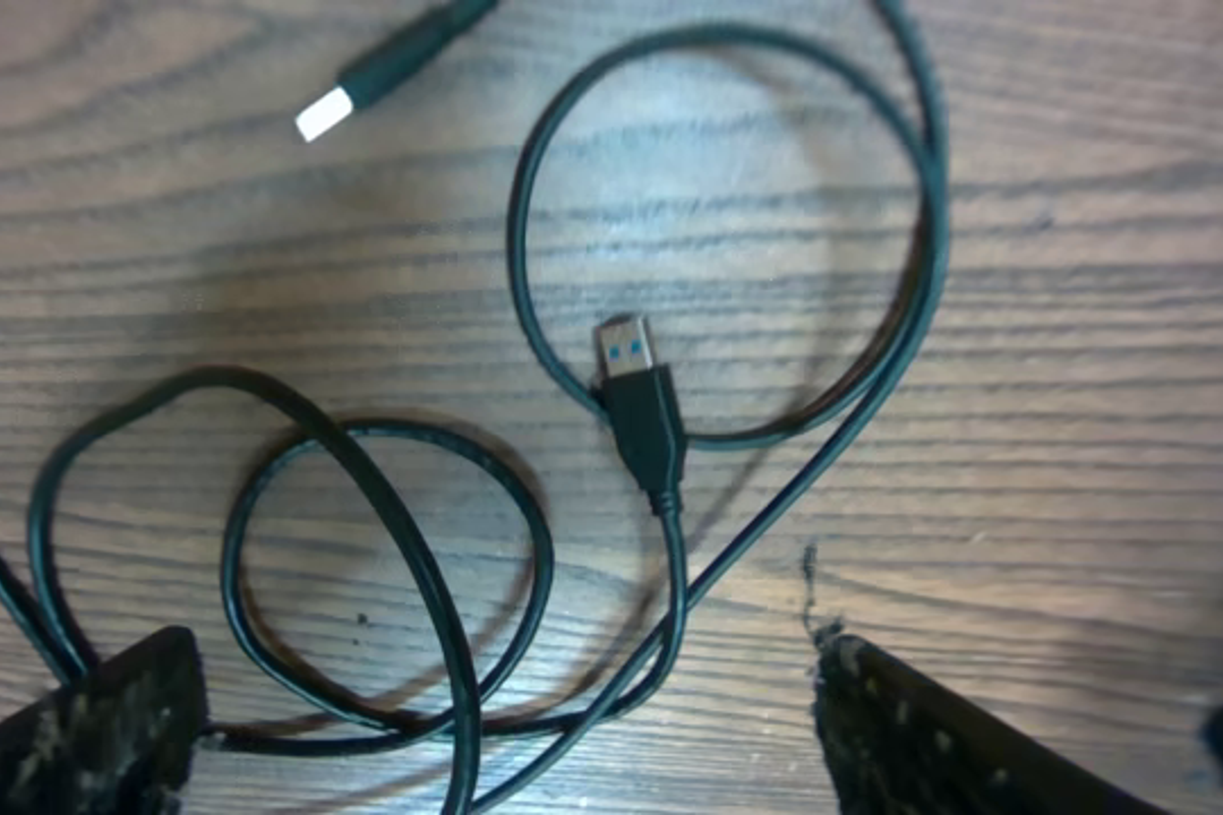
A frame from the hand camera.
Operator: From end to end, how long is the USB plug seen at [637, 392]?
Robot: 2 inches
